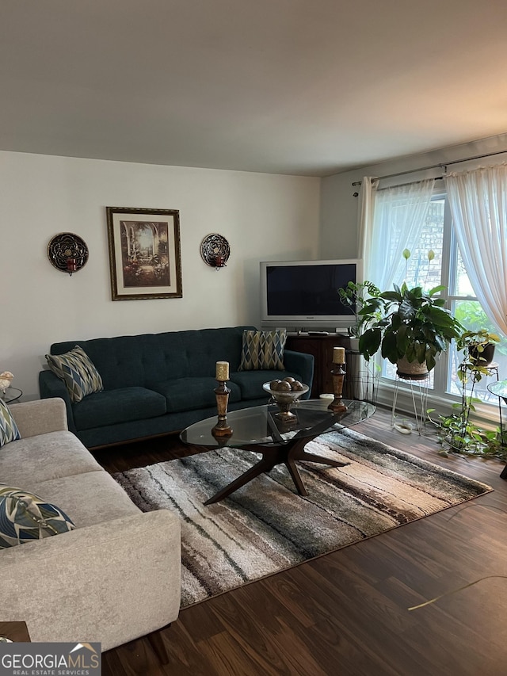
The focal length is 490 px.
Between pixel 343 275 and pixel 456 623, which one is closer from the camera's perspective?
pixel 456 623

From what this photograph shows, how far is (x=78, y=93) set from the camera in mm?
2750

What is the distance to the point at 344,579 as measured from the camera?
2.32 metres

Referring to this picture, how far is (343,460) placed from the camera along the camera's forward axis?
370 cm

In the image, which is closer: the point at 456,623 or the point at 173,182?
the point at 456,623

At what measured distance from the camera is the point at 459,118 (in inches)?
133

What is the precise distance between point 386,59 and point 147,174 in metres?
2.86

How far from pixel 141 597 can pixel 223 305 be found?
386cm

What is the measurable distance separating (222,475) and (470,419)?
2.31 m

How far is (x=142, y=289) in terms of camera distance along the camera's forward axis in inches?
188

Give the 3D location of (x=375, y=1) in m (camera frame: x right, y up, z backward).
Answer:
(0.45, 1.24, -1.82)

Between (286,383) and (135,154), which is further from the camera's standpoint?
(135,154)

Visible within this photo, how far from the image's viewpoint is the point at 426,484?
3289 millimetres

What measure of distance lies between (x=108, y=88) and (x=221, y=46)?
81cm

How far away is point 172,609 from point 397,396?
378 centimetres

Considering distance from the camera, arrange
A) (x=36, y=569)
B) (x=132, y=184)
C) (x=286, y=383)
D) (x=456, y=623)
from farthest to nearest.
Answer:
(x=132, y=184) → (x=286, y=383) → (x=456, y=623) → (x=36, y=569)

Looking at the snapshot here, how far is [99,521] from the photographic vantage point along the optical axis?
1970mm

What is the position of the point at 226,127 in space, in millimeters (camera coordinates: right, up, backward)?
(-187, 1487, -3477)

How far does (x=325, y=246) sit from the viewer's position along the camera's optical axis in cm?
587

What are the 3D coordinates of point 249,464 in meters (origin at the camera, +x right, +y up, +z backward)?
(-0.03, -0.94, -3.67)

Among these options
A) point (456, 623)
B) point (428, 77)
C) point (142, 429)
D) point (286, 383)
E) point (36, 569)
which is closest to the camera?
point (36, 569)

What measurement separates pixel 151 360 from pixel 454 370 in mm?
2790

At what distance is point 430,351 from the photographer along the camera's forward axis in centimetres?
403
